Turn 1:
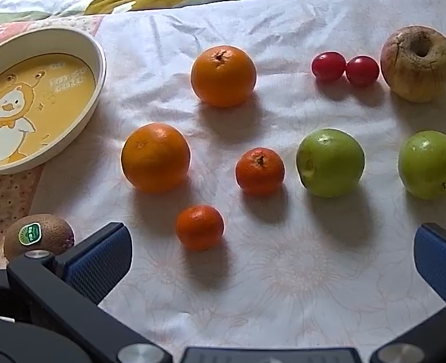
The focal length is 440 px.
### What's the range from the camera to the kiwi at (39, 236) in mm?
322 mm.

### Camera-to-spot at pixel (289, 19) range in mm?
470 mm.

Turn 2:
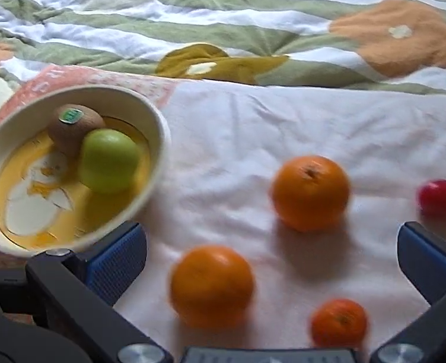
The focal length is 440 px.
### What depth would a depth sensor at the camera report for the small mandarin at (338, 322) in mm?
256 mm.

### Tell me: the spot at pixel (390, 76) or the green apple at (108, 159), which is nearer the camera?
The green apple at (108, 159).

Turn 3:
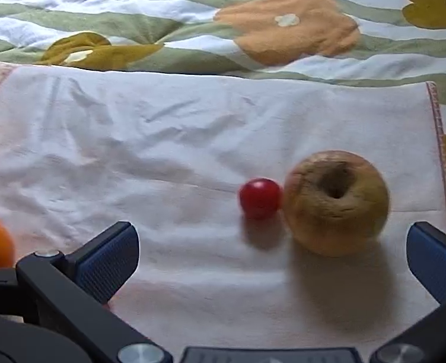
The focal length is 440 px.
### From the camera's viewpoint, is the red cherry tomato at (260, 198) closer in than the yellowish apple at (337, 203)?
No.

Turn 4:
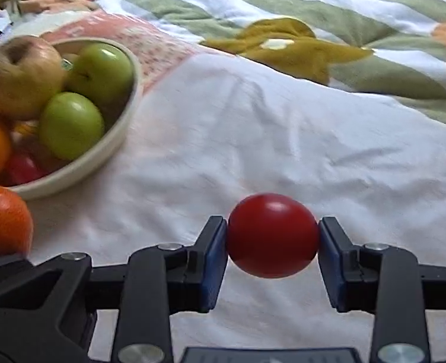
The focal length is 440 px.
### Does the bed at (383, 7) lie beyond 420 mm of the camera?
Yes.

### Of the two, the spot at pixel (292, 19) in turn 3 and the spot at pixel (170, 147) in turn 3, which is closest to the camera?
The spot at pixel (170, 147) in turn 3.

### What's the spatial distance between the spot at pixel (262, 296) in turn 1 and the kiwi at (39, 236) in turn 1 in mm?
175 mm.

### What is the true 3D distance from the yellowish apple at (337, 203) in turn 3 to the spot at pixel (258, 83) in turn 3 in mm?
204 mm.

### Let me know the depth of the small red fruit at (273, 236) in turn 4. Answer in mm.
133 mm.

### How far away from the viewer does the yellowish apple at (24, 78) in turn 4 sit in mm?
314 mm.

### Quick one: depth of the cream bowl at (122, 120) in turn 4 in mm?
332 mm.

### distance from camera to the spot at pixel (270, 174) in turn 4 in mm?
318 mm.

